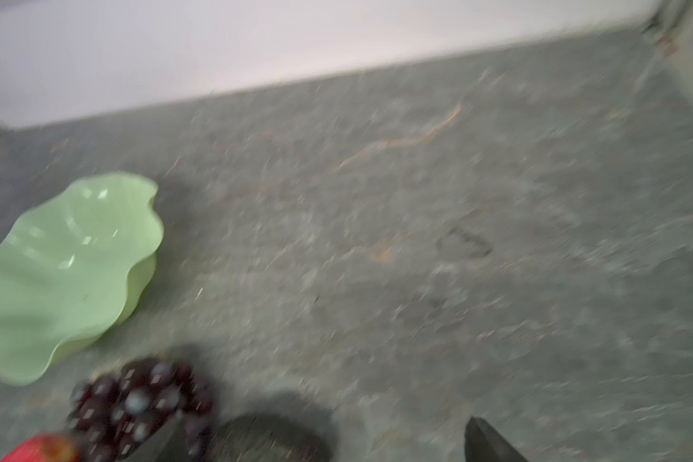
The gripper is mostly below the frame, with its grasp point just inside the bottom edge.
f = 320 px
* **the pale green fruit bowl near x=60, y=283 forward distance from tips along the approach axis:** 275 mm
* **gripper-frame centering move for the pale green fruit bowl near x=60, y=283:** 318 mm to the left / 117 mm down
